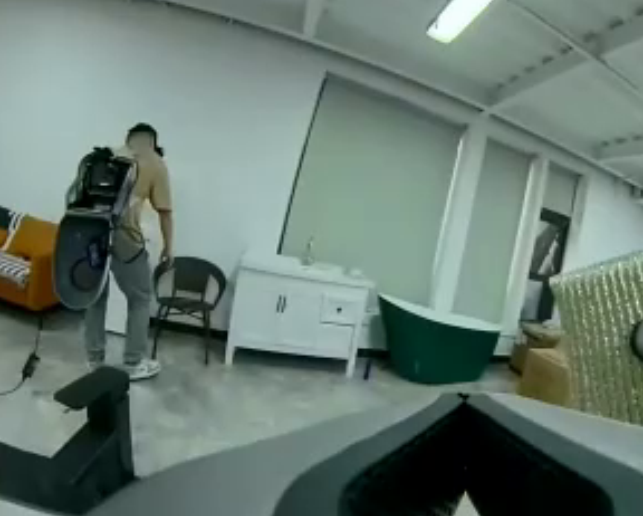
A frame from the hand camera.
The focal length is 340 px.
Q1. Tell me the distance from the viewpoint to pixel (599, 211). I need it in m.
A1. 3.385 m.

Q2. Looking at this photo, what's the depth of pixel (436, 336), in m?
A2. 2.649 m.

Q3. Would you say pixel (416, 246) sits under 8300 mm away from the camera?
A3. Yes.

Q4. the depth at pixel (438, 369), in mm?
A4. 2740 mm.

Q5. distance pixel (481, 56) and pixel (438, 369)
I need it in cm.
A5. 287.7 cm.

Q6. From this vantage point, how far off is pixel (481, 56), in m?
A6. 2.486 m.

